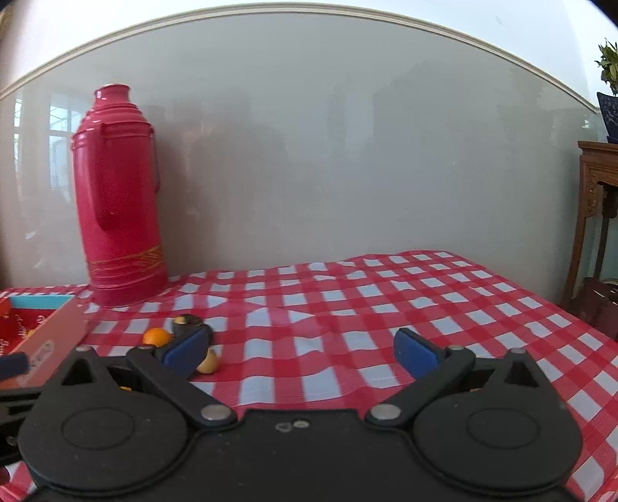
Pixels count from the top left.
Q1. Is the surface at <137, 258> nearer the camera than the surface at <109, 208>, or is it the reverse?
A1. surface at <109, 208>

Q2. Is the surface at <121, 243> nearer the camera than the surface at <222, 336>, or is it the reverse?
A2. surface at <222, 336>

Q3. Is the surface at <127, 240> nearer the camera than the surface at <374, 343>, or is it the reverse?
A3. surface at <374, 343>

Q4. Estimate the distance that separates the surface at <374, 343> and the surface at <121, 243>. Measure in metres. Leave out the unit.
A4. 0.367

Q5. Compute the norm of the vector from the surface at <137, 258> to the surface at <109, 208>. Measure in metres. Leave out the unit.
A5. 0.091

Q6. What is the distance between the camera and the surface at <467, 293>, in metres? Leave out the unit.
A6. 0.367

